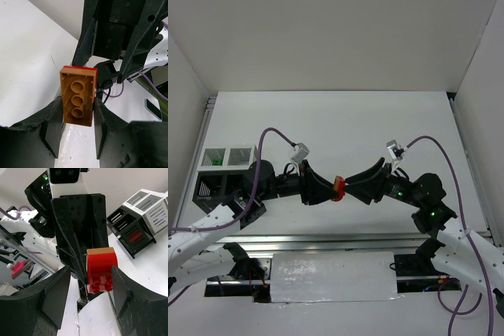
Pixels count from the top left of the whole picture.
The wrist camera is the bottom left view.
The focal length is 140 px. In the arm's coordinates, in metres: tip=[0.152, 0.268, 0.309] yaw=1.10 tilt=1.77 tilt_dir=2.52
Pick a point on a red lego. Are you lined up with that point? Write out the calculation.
Red lego: pixel (101, 269)
Going straight down, the gripper lands at: (98, 276)
Error right in the picture: about 0.009 m
Error up in the picture: about -0.001 m
Picture right, in the arm's axes = (cos(yaw), sin(yaw)) = (cos(1.10), sin(1.10)) = (0.454, 0.891)
Picture up, in the arm's axes = (-sin(yaw), cos(yaw)) = (-0.891, 0.454)
Move = error right * picture right + error up * picture up = 0.009 * (0.454, 0.891) + (-0.001) * (-0.891, 0.454) = (0.005, 0.008) m
New position = tip + move = (0.152, 0.268) + (0.005, 0.008) = (0.157, 0.276) m
Distance to move = sqrt(0.005^2 + 0.008^2) = 0.009 m
Lined up (within 0.02 m)? 0.009 < 0.02, so yes
